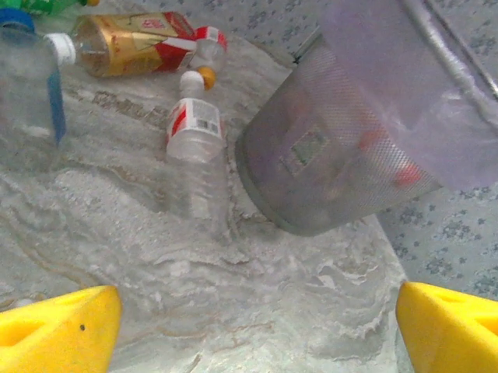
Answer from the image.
The blue-capped bottle at <27, 85>, relative to the gripper: left side or right side? The side of the gripper that the blue-capped bottle at <27, 85> is on is the left.
The orange-labelled bottle at <133, 45>, relative to the gripper: left side or right side? The side of the gripper that the orange-labelled bottle at <133, 45> is on is the left.
The bin at <350, 148>, relative to the gripper: left side or right side? The side of the gripper that the bin at <350, 148> is on is the right.
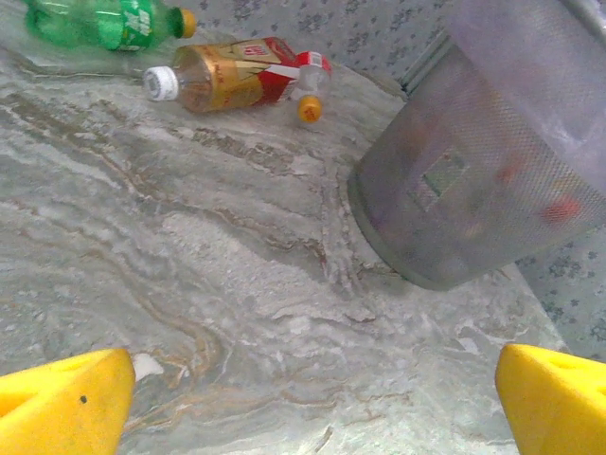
The amber bottle at <227, 74>, relative to the gripper: left side or right side? The side of the gripper that the amber bottle at <227, 74> is on is the left.
The green bottle at <91, 23>, relative to the gripper: left side or right side? The side of the gripper that the green bottle at <91, 23> is on is the left.
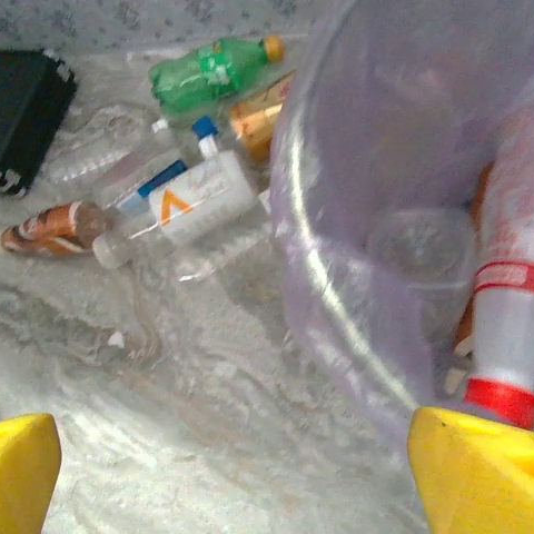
The white bottle at <528, 300>, relative to the gripper: left side or right side? The side of the gripper that the white bottle at <528, 300> is on is the right.
